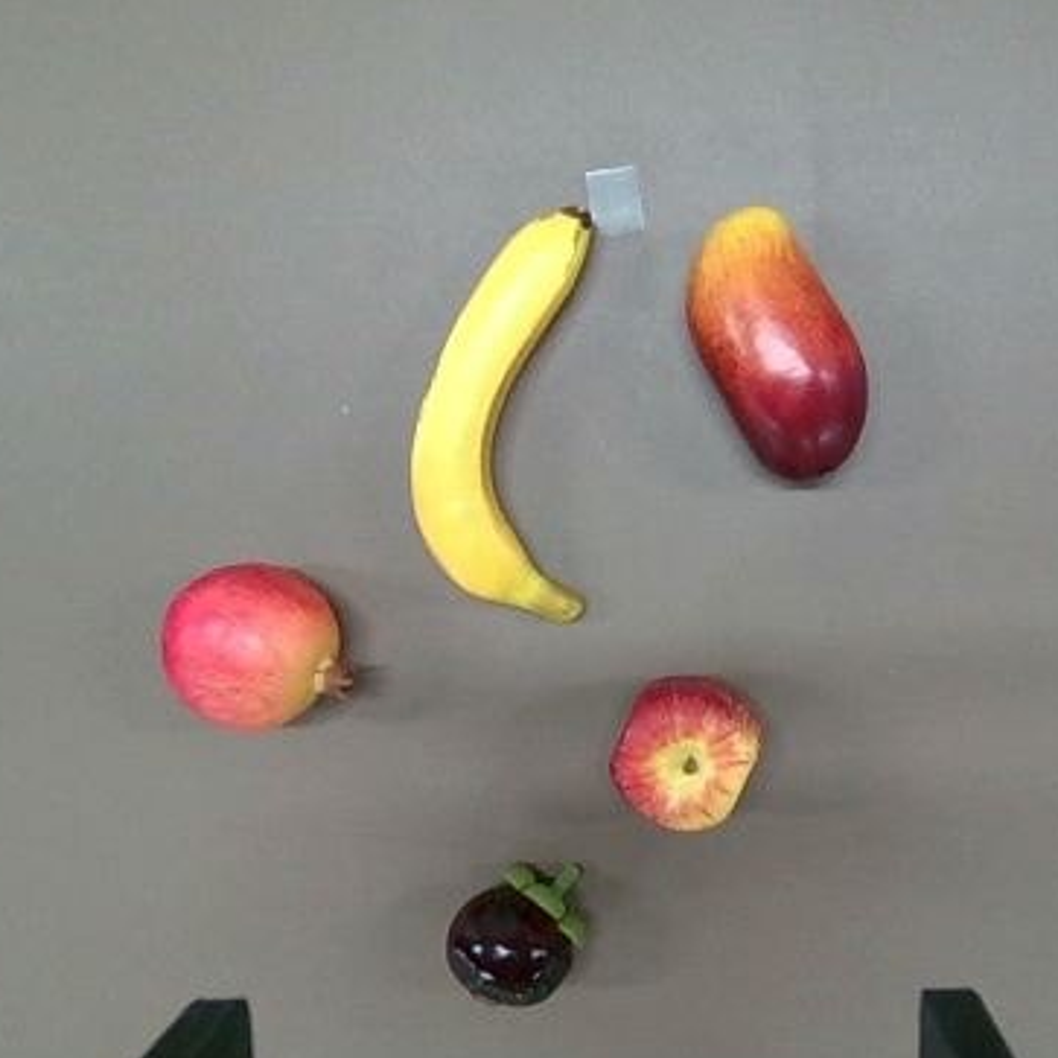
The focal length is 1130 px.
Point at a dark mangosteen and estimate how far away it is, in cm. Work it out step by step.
Location: (514, 939)
Endpoints: (515, 864), (515, 1004)
Apparent size = 1004 - 864 = 140 px
Real size ≈ 6.5 cm
Depth = focal length × real size / apparent size = 1130 × 6.5 / 140 = 52.5 cm
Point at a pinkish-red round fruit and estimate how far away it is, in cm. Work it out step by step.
Location: (252, 645)
Endpoints: (171, 687), (332, 606)
Apparent size = √((332 - 171)² + (687 - 606)²) = 180 px
Real size ≈ 7.9 cm
Depth = focal length × real size / apparent size = 1130 × 7.9 / 180 = 49.6 cm
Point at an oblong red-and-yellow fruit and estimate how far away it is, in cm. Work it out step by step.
Location: (779, 345)
Endpoints: (711, 232), (842, 462)
Apparent size = √((842 - 711)² + (462 - 232)²) = 265 px
Real size ≈ 11.5 cm
Depth = focal length × real size / apparent size = 1130 × 11.5 / 265 = 49.0 cm
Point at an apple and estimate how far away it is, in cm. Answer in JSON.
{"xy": [686, 750], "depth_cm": 50.4}
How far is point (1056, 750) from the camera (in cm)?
55.9
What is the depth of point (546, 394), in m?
0.540
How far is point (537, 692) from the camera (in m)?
0.564
